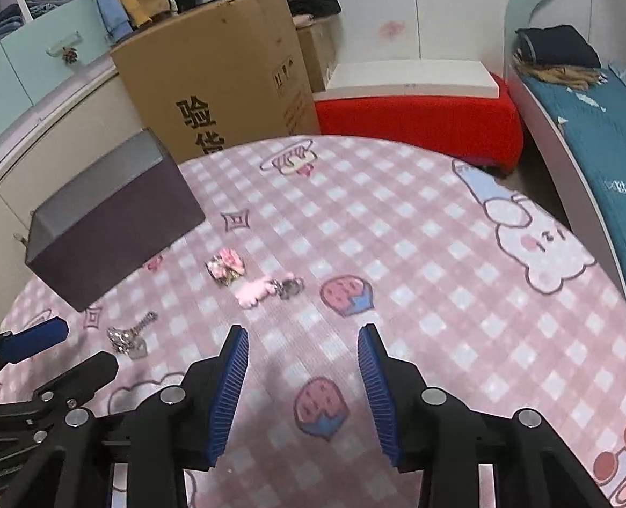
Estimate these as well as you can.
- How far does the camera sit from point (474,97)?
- About 97.0 centimetres
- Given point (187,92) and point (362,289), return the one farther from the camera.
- Point (187,92)
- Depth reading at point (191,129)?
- About 87.7 centimetres
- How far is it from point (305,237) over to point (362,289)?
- About 5.8 centimetres
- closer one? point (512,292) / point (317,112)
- Point (512,292)
